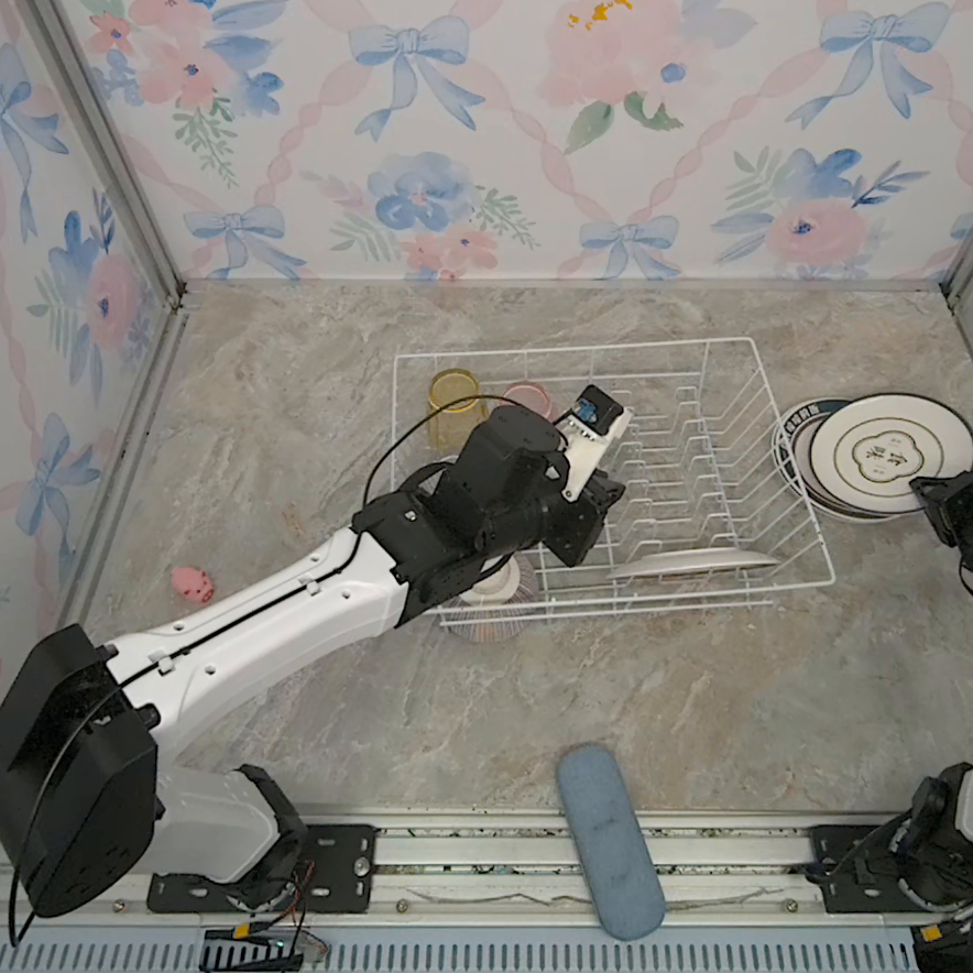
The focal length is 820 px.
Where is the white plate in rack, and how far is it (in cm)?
(685, 558), 82.1 cm
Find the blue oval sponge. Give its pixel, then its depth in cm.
(599, 809), 76.3 cm
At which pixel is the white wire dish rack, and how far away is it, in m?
(720, 501), 0.980 m
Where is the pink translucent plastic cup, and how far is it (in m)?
(526, 393), 0.968 m
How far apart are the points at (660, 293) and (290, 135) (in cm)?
56.5
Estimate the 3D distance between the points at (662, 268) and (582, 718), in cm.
66.8
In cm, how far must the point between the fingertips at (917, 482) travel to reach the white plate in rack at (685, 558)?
31.0
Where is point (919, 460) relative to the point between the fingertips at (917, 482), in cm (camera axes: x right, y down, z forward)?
1.0, -2.3, 1.4
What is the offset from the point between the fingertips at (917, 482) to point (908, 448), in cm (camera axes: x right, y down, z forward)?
0.5, -3.6, 3.1
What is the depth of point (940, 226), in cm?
119.4
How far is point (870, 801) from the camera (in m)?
0.80
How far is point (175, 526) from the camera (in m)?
0.98
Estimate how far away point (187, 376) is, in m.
1.13
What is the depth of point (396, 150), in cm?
109.3
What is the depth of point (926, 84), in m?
1.01
